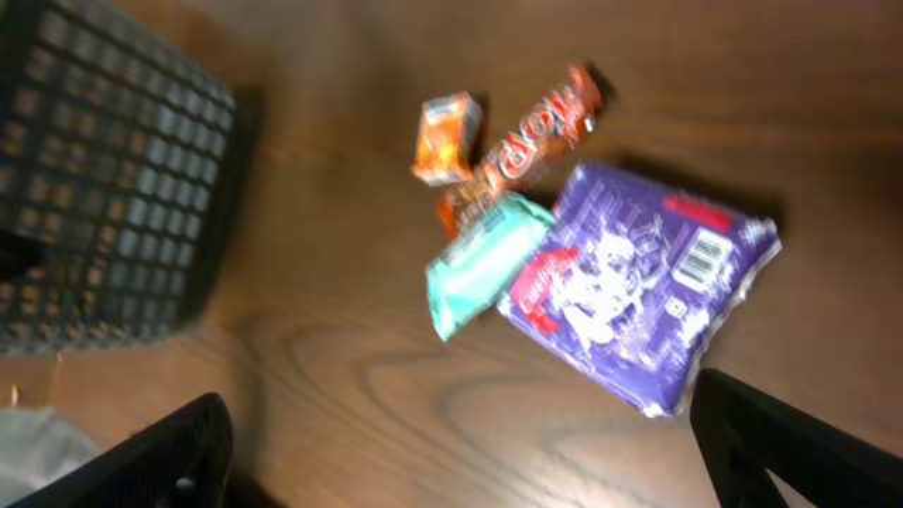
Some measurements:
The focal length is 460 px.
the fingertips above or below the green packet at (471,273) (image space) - Below
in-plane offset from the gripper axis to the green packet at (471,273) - Right: 2 centimeters, then down: 9 centimeters
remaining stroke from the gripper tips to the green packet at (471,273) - 24 centimeters
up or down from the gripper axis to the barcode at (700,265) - Down
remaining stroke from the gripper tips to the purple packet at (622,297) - 16 centimeters
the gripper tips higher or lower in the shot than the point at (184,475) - Higher
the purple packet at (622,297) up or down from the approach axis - Down
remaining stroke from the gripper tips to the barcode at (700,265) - 16 centimeters
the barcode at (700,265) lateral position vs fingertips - Right: 14 centimeters
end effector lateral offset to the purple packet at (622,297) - Right: 10 centimeters
